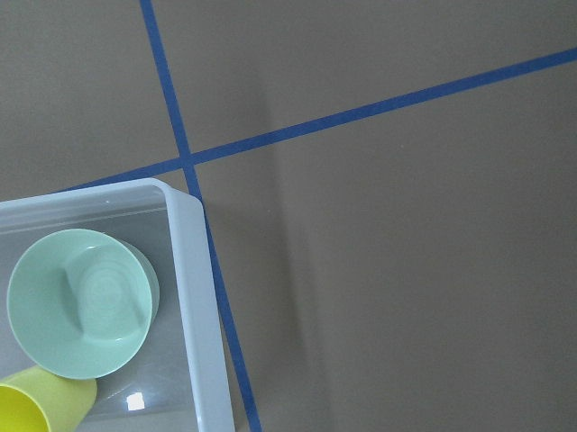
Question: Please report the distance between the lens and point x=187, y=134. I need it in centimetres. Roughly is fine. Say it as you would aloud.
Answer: thirty-seven centimetres

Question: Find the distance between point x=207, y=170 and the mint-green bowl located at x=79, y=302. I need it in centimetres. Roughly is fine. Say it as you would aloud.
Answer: seventeen centimetres

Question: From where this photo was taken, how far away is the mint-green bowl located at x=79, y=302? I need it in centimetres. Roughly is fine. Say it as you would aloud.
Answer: thirty-seven centimetres

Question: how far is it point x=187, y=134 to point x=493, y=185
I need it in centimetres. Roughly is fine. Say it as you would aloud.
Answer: twenty-six centimetres

